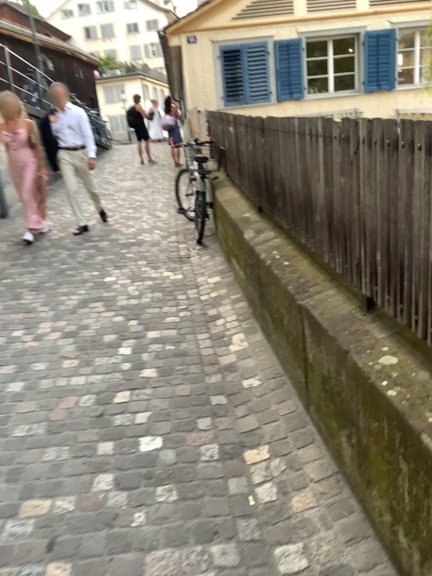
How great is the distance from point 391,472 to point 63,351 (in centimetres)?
223

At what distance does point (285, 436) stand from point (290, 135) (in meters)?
1.37

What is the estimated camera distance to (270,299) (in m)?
2.45

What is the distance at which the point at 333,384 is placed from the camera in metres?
1.73

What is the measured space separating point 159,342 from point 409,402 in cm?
202

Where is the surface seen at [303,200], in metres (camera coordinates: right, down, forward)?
(0.39, -0.39, 2.19)

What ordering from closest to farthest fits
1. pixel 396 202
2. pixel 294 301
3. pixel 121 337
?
pixel 396 202 < pixel 294 301 < pixel 121 337

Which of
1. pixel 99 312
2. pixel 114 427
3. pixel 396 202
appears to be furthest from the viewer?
pixel 99 312

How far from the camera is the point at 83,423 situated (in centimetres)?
233

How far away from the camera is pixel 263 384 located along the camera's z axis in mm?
2484

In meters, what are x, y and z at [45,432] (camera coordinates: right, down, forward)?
(-0.81, 0.68, 2.28)

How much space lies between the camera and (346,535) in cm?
159

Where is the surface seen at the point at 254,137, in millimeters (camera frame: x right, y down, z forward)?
(240, -957, 3113)

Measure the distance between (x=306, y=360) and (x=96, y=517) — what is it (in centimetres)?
101

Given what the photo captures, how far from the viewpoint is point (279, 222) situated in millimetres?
2854

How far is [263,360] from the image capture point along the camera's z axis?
8.87 feet

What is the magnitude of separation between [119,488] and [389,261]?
1344 mm

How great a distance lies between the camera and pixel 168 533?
5.61 feet

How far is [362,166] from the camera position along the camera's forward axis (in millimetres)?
1522

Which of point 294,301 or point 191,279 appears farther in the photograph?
point 191,279

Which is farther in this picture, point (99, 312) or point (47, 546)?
point (99, 312)

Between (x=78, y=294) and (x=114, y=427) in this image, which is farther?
(x=78, y=294)

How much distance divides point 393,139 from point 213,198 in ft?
10.9
